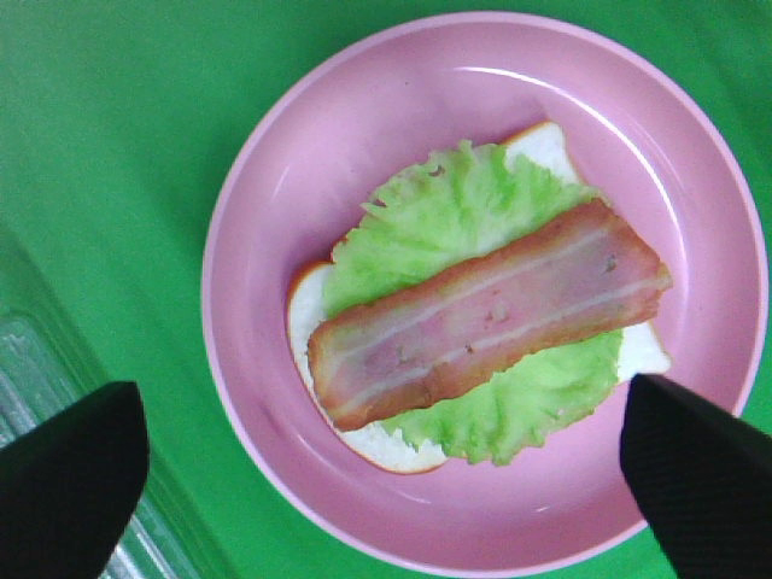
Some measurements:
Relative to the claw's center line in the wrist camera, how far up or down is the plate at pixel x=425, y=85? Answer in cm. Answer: up 5.5
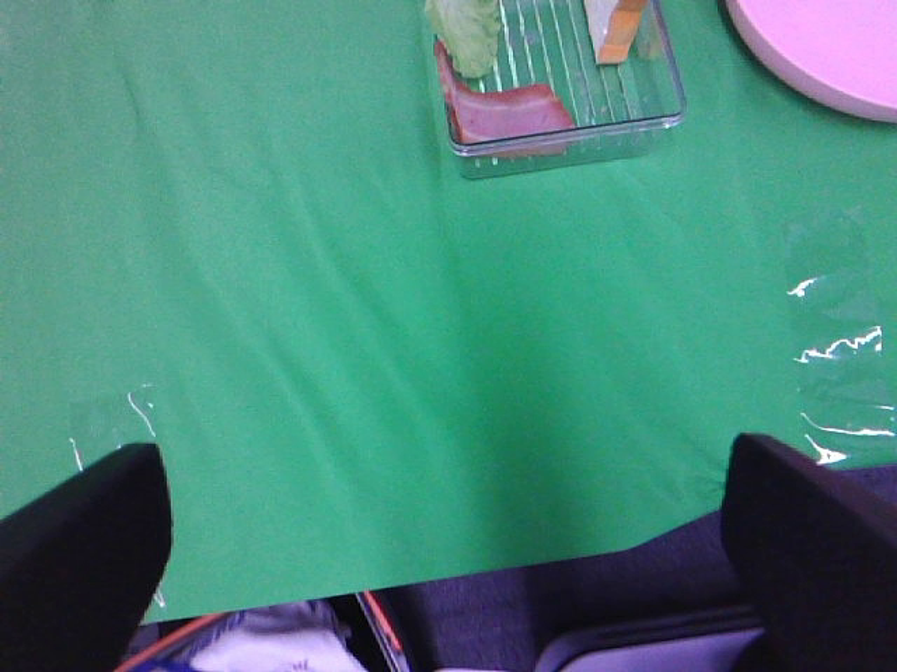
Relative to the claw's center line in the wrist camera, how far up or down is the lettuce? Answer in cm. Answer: up 8.3
